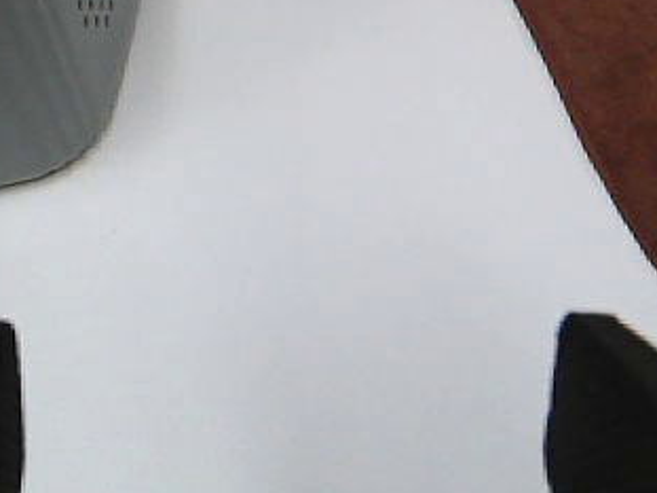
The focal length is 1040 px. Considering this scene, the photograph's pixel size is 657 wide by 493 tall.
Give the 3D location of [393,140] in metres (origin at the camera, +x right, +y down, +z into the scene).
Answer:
(0.029, -0.046, 0.455)

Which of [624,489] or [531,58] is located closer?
[624,489]

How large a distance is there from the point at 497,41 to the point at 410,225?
4.33 inches

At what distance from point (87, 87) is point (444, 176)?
15.6 centimetres

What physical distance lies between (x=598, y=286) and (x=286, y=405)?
12.7cm

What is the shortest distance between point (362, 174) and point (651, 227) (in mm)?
117

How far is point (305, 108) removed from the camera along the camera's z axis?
0.469 meters

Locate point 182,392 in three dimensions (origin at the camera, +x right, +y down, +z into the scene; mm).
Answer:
(-55, 54, 399)

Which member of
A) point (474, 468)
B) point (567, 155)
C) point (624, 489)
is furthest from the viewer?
point (567, 155)

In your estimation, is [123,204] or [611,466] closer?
[611,466]

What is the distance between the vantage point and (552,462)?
12.6 cm

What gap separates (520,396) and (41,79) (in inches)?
8.61

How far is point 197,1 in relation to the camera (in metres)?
0.515

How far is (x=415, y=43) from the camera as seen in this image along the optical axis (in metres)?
0.485

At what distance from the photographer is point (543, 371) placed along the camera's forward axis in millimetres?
391

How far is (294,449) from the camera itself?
383 millimetres

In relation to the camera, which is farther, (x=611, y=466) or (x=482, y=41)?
(x=482, y=41)

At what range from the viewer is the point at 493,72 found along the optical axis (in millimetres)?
471

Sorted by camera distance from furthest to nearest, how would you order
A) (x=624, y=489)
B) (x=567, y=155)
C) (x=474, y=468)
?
1. (x=567, y=155)
2. (x=474, y=468)
3. (x=624, y=489)

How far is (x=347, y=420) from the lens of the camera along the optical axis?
38.8cm

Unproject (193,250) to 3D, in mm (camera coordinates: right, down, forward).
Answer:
(-56, 2, 433)

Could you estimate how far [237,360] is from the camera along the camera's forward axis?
0.404m

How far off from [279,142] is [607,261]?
146mm
